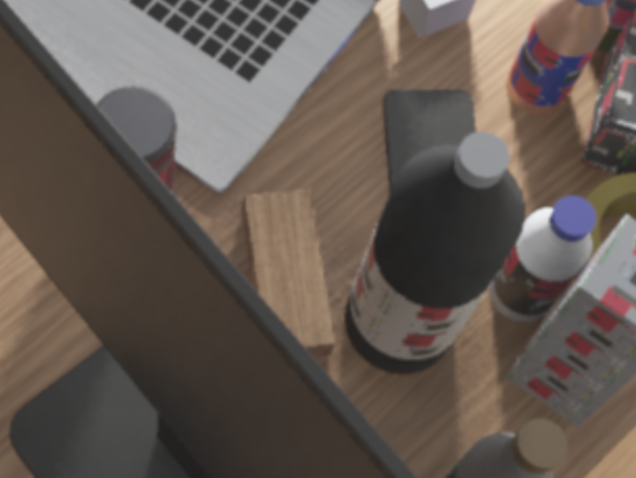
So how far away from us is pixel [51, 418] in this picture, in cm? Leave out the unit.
109
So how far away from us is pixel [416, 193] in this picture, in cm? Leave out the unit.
93
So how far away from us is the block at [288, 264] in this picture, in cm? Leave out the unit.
114
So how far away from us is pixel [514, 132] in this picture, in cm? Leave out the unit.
124
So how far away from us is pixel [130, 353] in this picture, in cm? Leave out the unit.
93
